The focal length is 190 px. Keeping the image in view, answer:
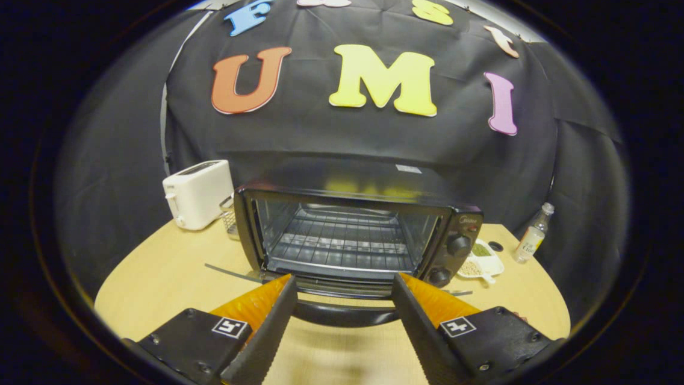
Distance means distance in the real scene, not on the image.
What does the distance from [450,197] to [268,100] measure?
0.620m

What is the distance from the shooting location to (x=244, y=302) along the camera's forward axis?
9.0cm

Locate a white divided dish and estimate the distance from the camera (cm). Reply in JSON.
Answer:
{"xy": [485, 262], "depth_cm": 32.7}

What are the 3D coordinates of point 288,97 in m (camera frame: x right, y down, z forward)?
(-0.175, -0.358, 0.547)

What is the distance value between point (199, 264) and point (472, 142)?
0.909m

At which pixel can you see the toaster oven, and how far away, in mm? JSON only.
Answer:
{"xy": [352, 225], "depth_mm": 433}

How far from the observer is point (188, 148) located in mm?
604

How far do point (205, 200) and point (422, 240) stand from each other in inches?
21.00

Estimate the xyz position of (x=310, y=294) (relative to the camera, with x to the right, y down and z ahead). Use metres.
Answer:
(-0.056, 0.202, 0.289)

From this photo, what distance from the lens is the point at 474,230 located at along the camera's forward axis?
0.218 metres

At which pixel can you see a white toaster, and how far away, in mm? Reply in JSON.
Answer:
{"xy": [197, 193], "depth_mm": 403}

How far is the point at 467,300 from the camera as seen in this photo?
25.4 centimetres

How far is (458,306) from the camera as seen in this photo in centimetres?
7.7

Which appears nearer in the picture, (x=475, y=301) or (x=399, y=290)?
(x=399, y=290)

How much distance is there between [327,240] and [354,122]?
419 mm

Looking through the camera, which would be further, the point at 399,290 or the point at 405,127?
the point at 405,127

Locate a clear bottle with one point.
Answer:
(533,234)

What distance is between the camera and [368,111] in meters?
0.558

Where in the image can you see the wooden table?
(154, 272)

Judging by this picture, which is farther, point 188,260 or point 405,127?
point 405,127

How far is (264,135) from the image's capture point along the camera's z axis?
23.29 inches

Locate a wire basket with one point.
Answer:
(229, 216)

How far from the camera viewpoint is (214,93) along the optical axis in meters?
0.519
